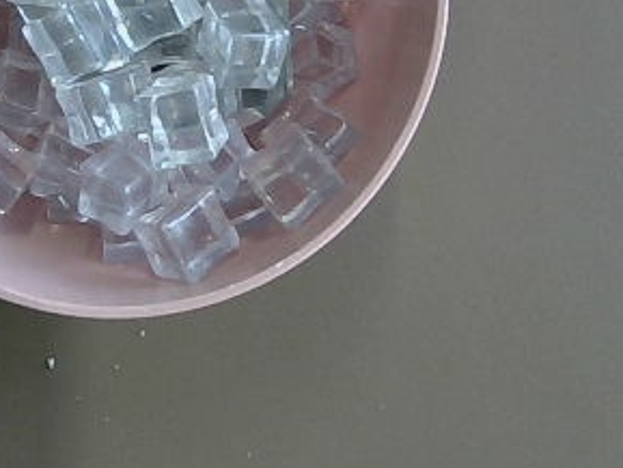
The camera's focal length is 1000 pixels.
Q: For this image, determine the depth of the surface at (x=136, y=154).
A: 30.5 cm.
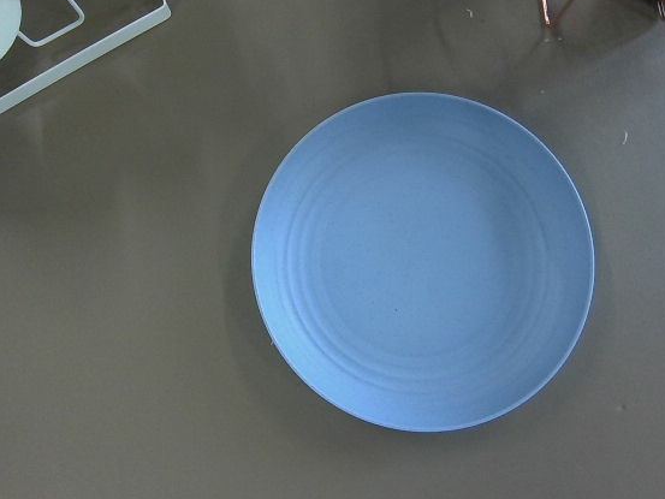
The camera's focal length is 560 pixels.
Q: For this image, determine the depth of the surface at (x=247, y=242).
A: 39.5 cm.
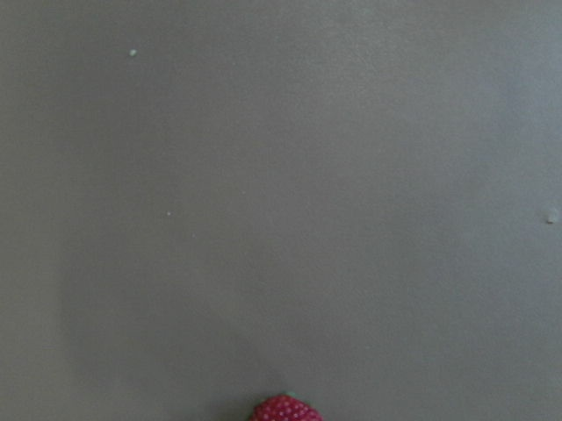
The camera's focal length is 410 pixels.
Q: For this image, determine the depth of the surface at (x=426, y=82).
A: 17.5 cm.
